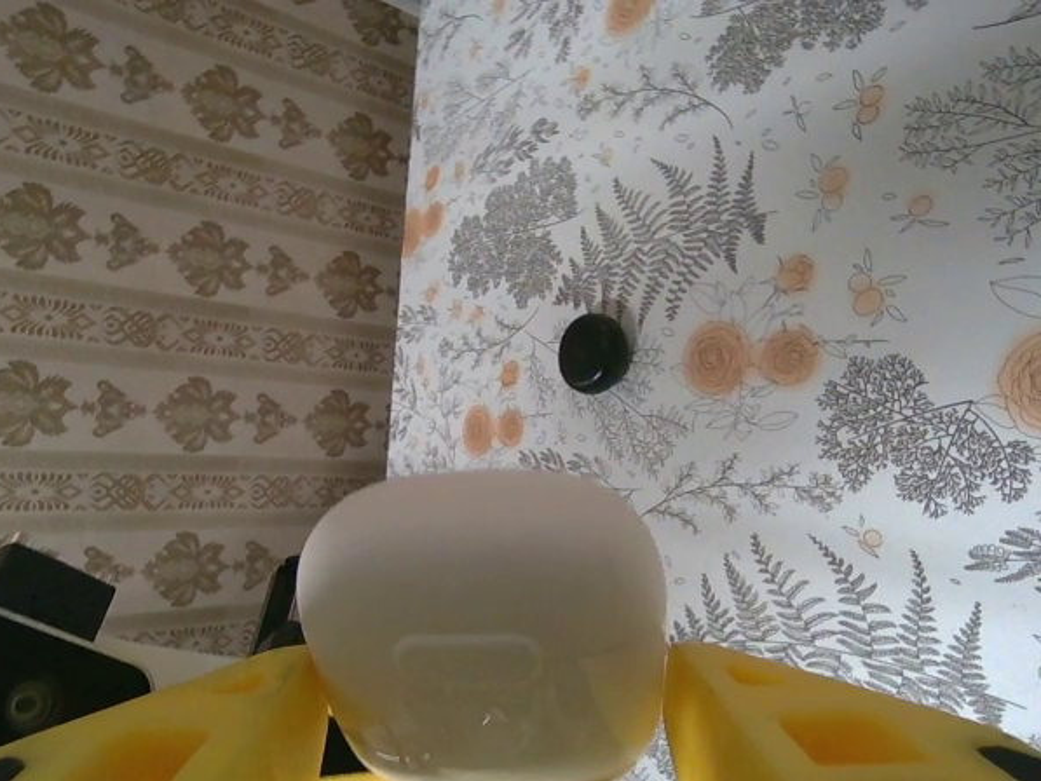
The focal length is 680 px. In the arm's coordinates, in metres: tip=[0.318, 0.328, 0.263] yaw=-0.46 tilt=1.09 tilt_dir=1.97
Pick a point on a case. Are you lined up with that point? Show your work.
Case: pixel (483, 611)
Where the gripper would land if lowered vertically: (496, 677)
Error right in the picture ≈ 0.014 m
Error up in the picture ≈ 0.010 m
Picture right, in the arm's axes = (cos(yaw), sin(yaw)) = (cos(-0.46), sin(-0.46)) = (0.896, -0.444)
Picture up, in the arm's axes = (-sin(yaw), cos(yaw)) = (0.444, 0.896)
Move = error right * picture right + error up * picture up = 0.014 * (0.896, -0.444) + 0.010 * (0.444, 0.896) = (0.017, 0.003) m
Goal = tip + move = (0.318, 0.328) + (0.017, 0.003) = (0.335, 0.331) m
Length of the move = sqrt(0.017^2 + 0.003^2) = 0.017 m
Lined up (within 0.02 m)? 0.017 < 0.02, so yes
